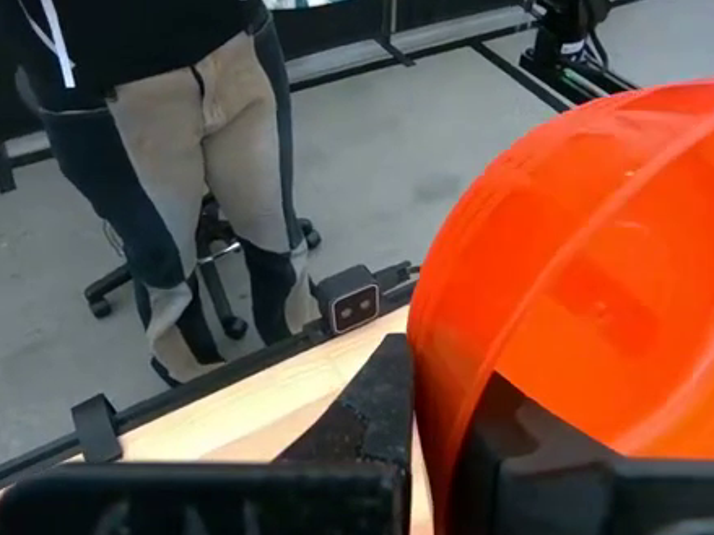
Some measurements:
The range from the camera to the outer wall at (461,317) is 9.0 cm.
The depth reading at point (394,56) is 219.3 cm.
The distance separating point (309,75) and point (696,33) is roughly 173.4 cm.
